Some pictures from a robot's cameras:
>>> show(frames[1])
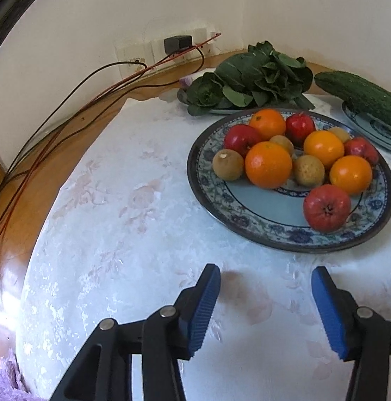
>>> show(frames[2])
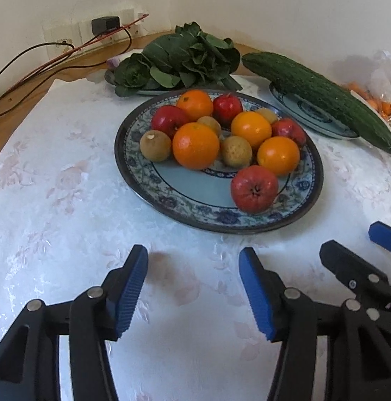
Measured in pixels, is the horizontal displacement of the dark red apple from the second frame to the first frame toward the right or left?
right
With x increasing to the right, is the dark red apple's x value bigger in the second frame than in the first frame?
no
